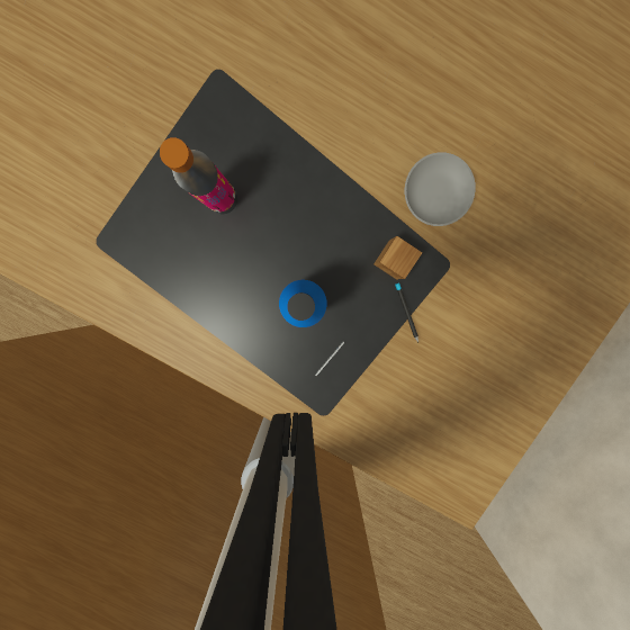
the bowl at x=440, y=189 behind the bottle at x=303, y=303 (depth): 5.6 inches
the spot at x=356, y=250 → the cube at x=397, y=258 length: 2.9 inches
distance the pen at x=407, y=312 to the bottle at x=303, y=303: 9.0 inches
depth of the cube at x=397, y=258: 16.4 inches
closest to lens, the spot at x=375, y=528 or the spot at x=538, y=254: the spot at x=538, y=254
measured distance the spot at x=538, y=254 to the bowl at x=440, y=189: 7.7 inches
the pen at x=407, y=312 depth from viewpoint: 18.3 inches
